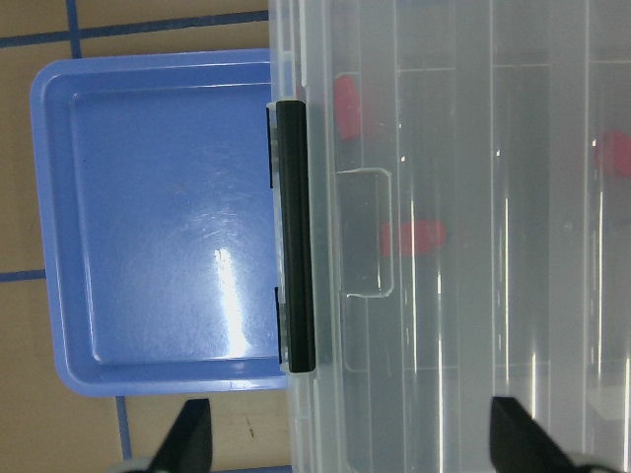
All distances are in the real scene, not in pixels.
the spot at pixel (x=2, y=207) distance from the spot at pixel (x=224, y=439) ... 337 mm
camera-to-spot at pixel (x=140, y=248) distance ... 472 mm
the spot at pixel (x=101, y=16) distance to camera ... 457 mm
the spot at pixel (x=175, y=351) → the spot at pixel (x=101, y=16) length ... 351 mm
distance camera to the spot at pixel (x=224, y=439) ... 488 mm
